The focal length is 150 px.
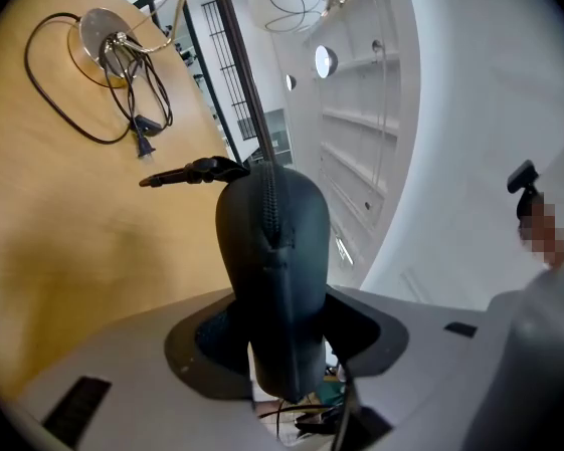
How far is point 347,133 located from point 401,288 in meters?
4.55

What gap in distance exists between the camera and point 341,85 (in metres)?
2.94

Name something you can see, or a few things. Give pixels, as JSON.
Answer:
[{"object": "case", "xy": [271, 248]}]

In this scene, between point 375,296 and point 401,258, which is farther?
point 401,258

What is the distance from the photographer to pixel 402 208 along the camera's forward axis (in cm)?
146.9

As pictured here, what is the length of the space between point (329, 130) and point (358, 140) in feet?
5.08

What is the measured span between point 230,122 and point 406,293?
708.9 cm

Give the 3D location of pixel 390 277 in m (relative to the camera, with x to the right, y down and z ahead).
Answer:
(2.760, 1.379, 3.336)

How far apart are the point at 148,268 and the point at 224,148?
686 mm

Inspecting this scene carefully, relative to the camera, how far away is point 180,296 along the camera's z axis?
213 millimetres

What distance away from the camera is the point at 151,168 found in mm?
204

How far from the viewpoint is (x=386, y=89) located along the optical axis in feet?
6.16

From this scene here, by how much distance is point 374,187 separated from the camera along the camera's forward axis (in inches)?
131.24

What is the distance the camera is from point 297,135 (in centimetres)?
501.7

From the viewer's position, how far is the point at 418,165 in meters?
1.08

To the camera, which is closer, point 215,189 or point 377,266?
point 215,189

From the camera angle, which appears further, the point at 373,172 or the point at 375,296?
the point at 373,172

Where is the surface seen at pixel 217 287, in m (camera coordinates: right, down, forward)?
(-0.152, 0.150, 0.337)
